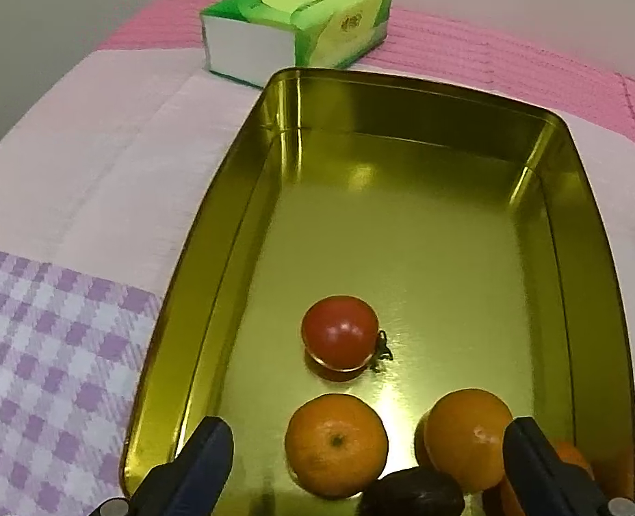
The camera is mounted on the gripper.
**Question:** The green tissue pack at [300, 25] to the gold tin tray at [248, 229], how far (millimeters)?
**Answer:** 145 millimeters

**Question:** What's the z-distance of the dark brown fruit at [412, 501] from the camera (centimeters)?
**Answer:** 11.7 centimeters

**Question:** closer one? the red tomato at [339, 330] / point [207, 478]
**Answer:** point [207, 478]

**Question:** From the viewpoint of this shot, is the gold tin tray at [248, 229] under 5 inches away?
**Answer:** no

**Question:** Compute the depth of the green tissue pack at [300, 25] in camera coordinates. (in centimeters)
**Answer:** 25.1 centimeters

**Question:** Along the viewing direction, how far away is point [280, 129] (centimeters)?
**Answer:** 25.8 centimeters

